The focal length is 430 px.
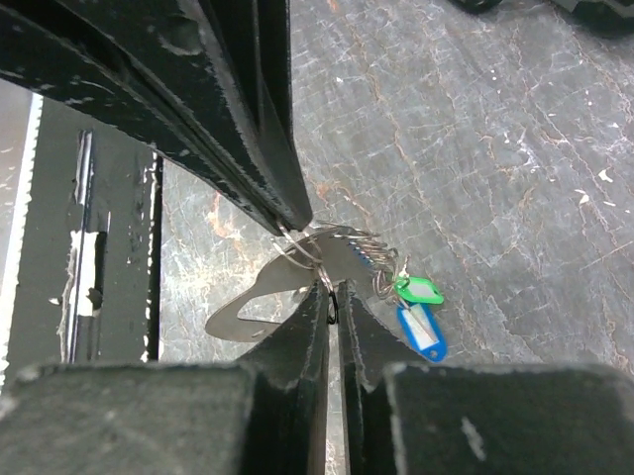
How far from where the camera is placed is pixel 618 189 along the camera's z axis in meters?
0.30

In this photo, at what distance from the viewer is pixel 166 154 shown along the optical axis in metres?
0.11

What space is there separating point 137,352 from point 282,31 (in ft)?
0.90

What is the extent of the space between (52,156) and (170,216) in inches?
5.22

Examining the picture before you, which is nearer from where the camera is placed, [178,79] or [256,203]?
[178,79]

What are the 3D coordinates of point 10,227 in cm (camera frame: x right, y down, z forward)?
(-26.1, -0.9, 37.6)

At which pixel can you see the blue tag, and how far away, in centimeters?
[423,333], 28.0 centimeters

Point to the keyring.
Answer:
[241,317]

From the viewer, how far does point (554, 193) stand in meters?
0.31

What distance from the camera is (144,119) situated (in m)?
0.10

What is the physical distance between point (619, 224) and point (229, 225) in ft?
0.96

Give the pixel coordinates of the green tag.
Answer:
(419, 289)

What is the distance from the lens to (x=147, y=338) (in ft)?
1.08

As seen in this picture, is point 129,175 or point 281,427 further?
point 129,175

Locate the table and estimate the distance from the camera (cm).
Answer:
(566, 198), 30.9 cm

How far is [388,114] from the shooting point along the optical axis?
356mm

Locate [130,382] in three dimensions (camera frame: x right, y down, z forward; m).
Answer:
(-0.014, 0.011, 0.034)

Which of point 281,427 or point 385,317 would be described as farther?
point 385,317

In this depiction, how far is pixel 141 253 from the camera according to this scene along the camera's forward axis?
352 millimetres

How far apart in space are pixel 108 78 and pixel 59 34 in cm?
1.2

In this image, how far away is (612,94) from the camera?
1.081 feet
